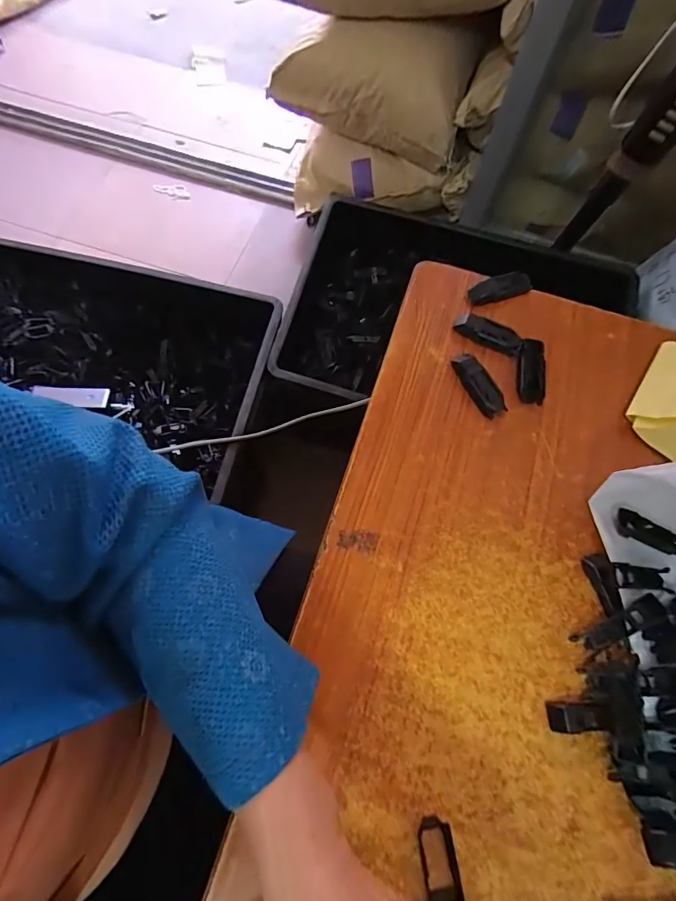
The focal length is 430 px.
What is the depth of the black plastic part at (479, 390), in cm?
40.4
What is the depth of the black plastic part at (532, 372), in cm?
41.1
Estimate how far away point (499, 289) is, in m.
0.43
